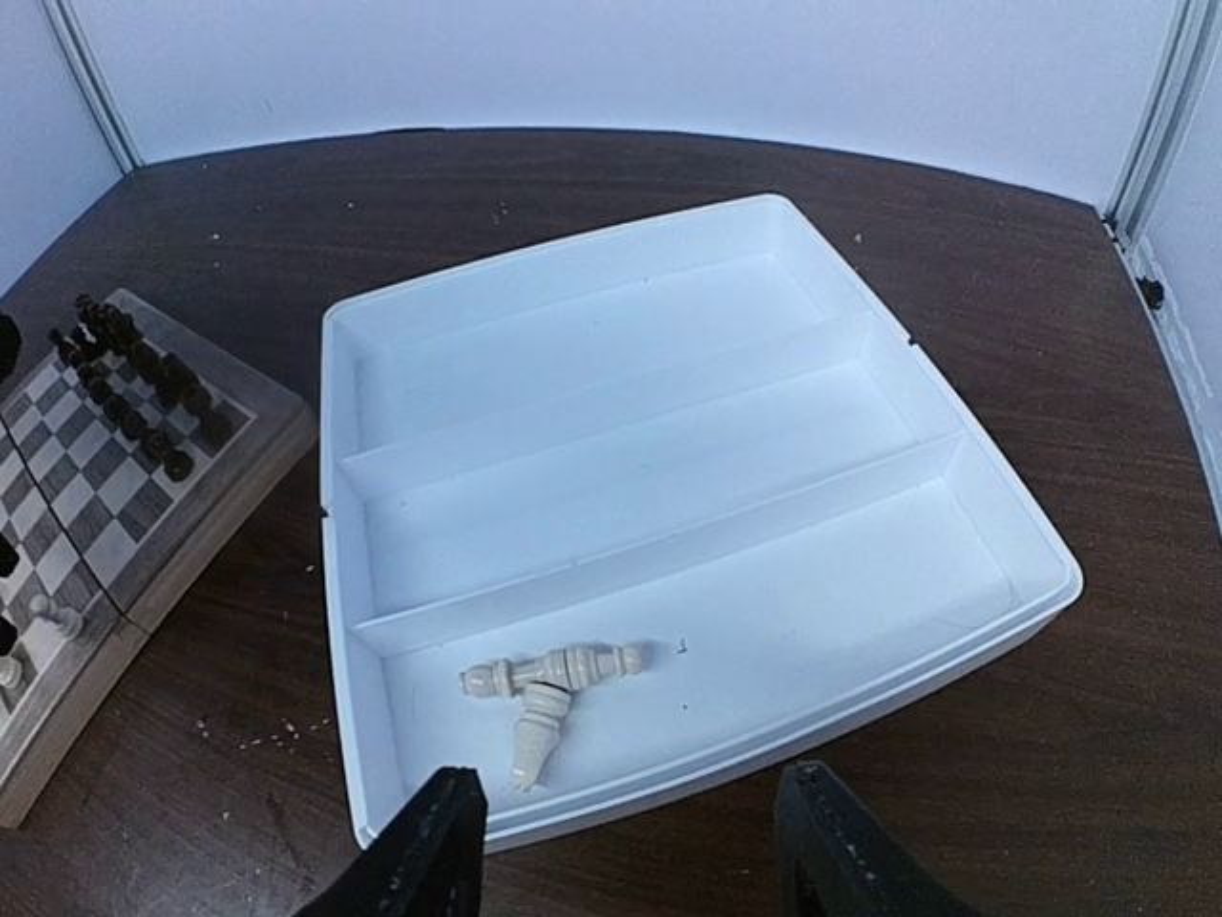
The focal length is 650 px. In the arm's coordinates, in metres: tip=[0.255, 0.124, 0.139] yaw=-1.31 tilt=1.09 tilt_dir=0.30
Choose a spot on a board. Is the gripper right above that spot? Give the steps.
Board: at (111, 539)
Spot straight below the gripper: (661, 849)
Error right in the image ≈ -0.270 m
Error up in the image ≈ 0.112 m
Image right, in the arm's axes = (cos(yaw), sin(yaw)) = (cos(-1.31), sin(-1.31)) = (0.258, -0.966)
Image up, in the arm's axes = (-sin(yaw), cos(yaw)) = (0.966, 0.258)
Move = error right * image right + error up * image up = -0.270 * (0.258, -0.966) + 0.112 * (0.966, 0.258) = (0.039, 0.290) m
New position = tip + move = (0.255, 0.124) + (0.039, 0.290) = (0.294, 0.414) m
Length of the move = sqrt(0.039^2 + 0.290^2) = 0.293 m
Lined up (within 0.02 m)? 0.293 >= 0.02, so no
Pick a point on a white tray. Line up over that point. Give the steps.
White tray: at (663, 434)
Spot straight below the gripper: (661, 849)
Error right in the image ≈ 0.007 m
Error up in the image ≈ 0.179 m
Image right, in the arm's axes = (cos(yaw), sin(yaw)) = (cos(-1.31), sin(-1.31)) = (0.258, -0.966)
Image up, in the arm's axes = (-sin(yaw), cos(yaw)) = (0.966, 0.258)
Move = error right * image right + error up * image up = 0.007 * (0.258, -0.966) + 0.179 * (0.966, 0.258) = (0.175, 0.039) m
New position = tip + move = (0.255, 0.124) + (0.175, 0.039) = (0.430, 0.163) m
Length of the move = sqrt(0.175^2 + 0.039^2) = 0.179 m
Lined up already (within 0.02 m)? 0.179 >= 0.02, so no
